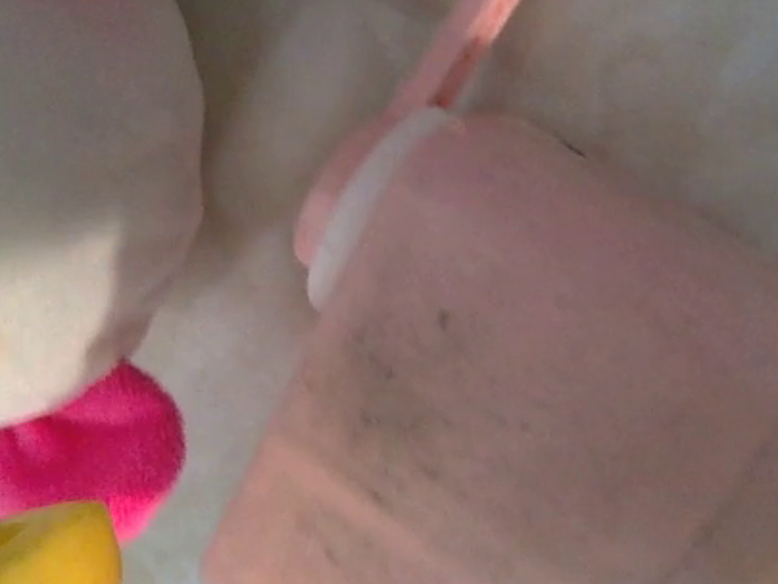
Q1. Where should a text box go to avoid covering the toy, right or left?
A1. Right.

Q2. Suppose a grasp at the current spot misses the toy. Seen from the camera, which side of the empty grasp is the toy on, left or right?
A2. Left.

